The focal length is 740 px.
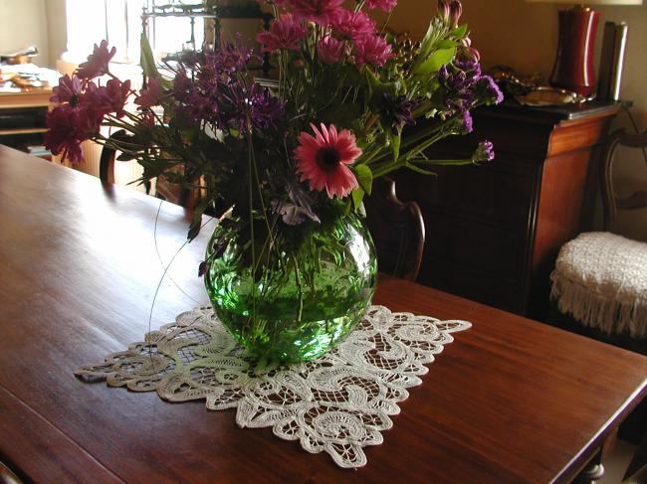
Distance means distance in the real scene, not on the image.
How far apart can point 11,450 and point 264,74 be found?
7.97 ft

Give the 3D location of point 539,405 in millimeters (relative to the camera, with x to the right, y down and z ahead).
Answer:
(274, 208, 933)

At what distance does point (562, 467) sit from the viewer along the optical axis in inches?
32.0

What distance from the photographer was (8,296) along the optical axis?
1.22 meters

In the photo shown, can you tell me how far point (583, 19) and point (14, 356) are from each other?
2031 millimetres

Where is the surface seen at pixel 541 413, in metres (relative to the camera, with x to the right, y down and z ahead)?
(0.27, 0.21, 0.91)

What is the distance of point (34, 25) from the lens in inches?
221

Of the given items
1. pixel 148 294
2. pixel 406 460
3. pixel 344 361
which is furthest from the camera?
pixel 148 294

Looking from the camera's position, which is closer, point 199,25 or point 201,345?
point 201,345

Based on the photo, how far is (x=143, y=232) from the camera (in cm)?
156

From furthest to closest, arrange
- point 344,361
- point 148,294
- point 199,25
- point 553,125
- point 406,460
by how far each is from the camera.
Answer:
point 199,25, point 553,125, point 148,294, point 344,361, point 406,460

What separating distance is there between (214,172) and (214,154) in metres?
0.02

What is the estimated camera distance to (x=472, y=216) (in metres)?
2.45

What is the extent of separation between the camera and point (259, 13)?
3.43 metres

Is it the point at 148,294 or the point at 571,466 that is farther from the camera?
the point at 148,294

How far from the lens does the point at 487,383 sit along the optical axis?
990 mm

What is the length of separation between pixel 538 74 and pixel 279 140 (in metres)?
2.02

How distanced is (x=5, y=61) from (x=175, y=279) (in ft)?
14.9

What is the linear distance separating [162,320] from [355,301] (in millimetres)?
339

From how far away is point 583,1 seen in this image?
2.09 metres

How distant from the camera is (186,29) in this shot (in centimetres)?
419

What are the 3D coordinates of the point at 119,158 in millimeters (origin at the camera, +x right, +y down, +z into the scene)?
(-259, -106, 936)

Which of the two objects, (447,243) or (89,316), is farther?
(447,243)
